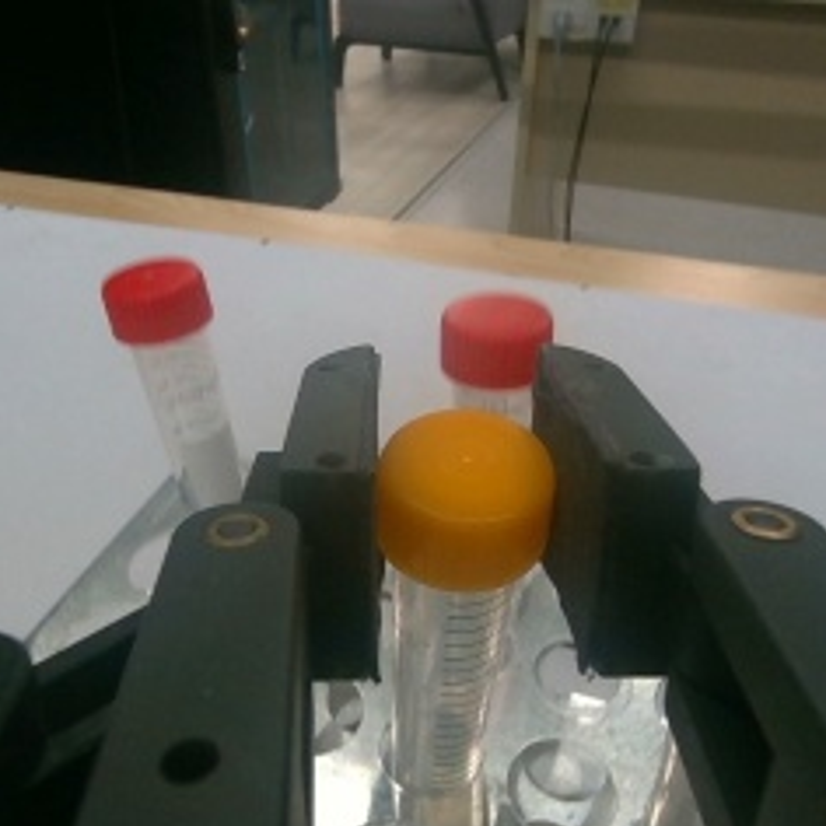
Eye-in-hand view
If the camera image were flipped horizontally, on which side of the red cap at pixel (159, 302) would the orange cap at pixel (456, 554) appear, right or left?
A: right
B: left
B

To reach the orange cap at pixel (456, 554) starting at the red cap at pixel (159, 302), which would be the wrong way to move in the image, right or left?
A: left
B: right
A

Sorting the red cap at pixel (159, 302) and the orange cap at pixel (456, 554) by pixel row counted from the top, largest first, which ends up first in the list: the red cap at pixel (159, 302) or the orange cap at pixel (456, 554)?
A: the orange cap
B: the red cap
A

